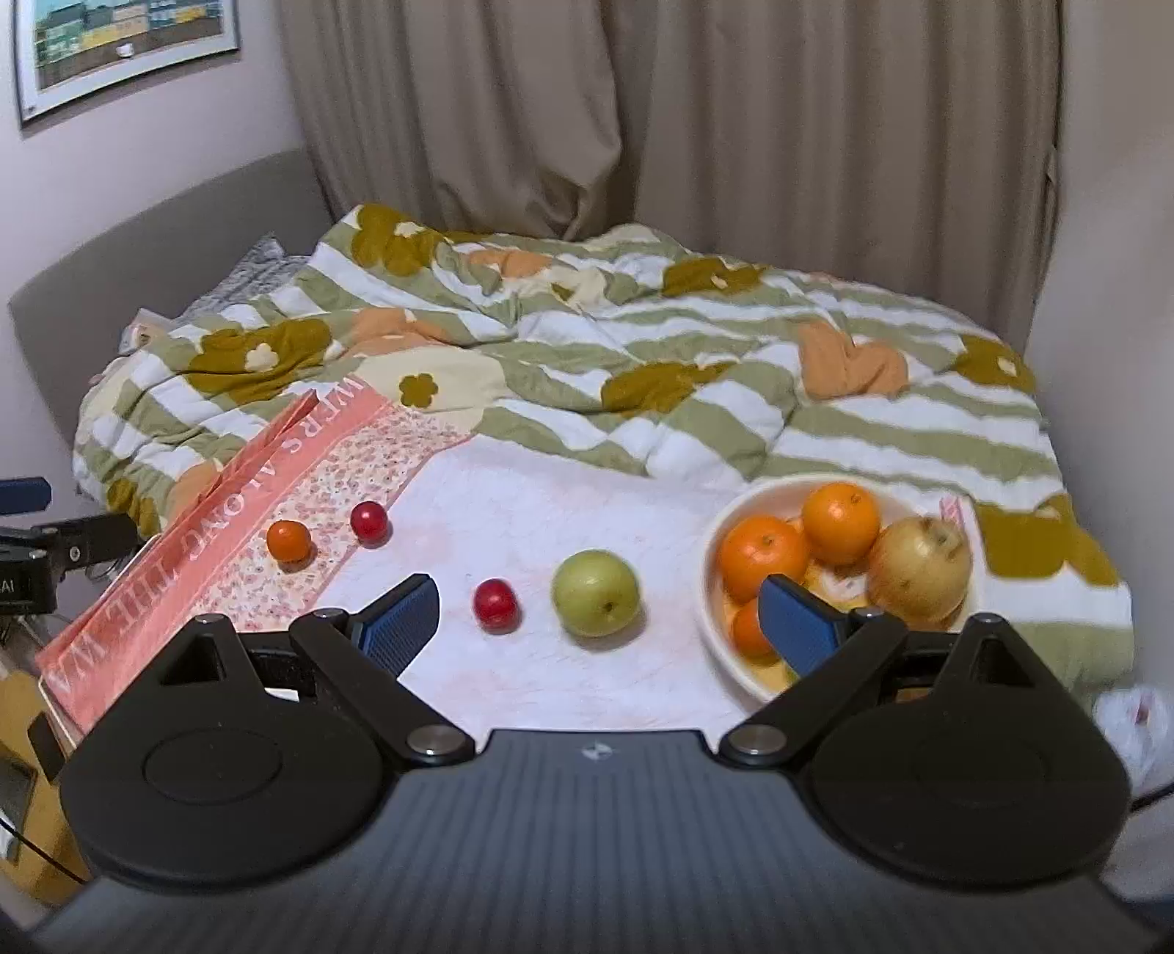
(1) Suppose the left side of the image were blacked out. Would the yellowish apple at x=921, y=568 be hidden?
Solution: No.
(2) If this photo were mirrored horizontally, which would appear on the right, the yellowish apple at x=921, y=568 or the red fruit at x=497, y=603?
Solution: The red fruit.
